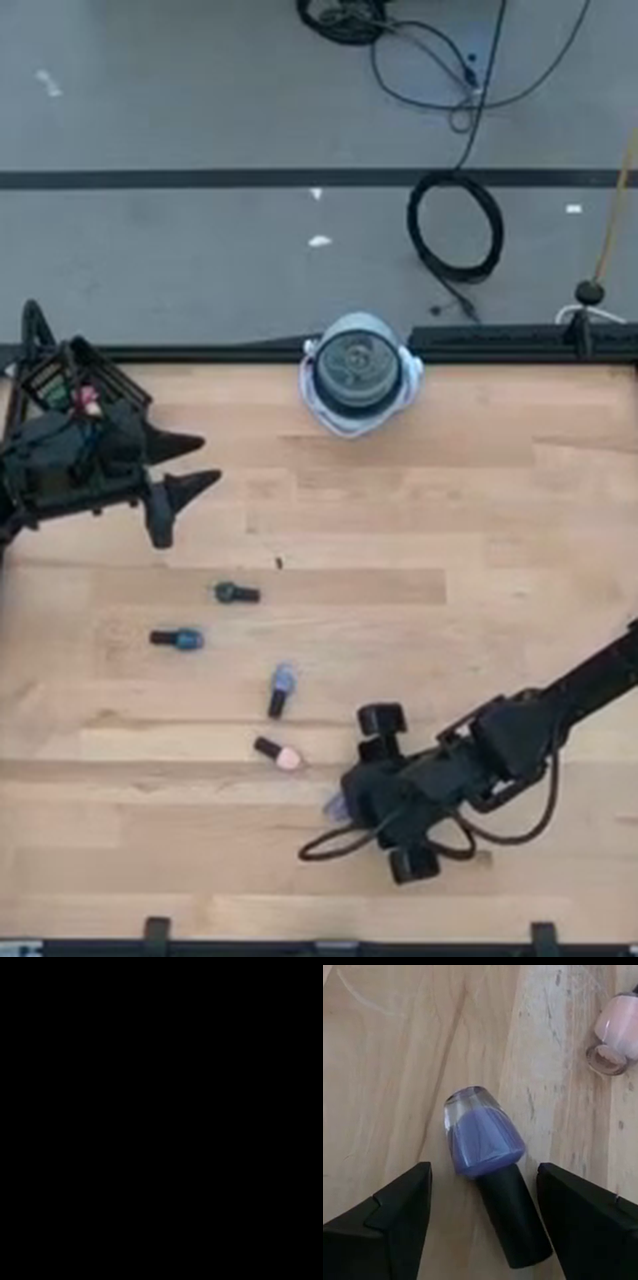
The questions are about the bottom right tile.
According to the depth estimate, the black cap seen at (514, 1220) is 9.2 centimetres from the camera.
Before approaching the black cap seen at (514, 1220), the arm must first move 0.9 centimetres to the right and 0.6 centimetres down.
